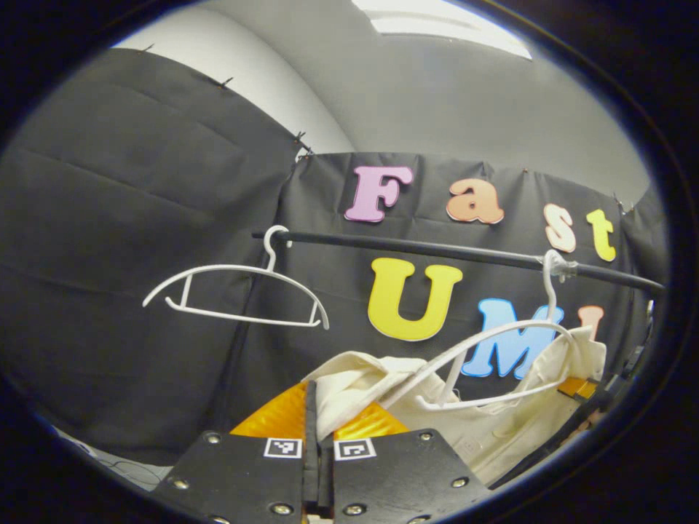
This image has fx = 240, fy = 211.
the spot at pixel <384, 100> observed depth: 151.9 cm
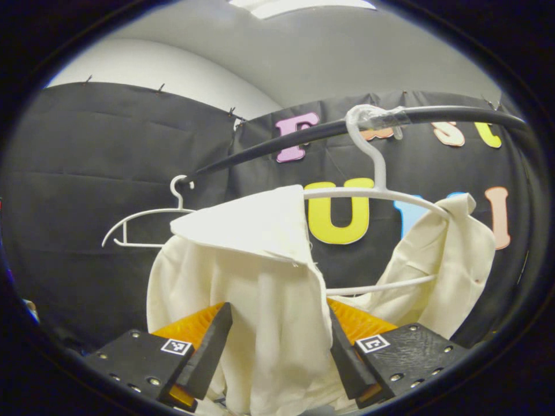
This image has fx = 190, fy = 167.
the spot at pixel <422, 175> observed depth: 59.4 cm
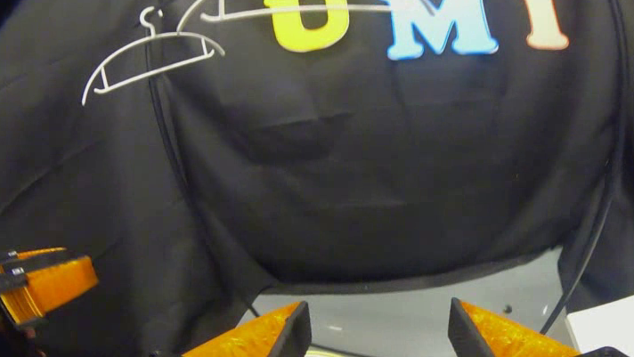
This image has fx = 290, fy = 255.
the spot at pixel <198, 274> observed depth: 125.2 cm
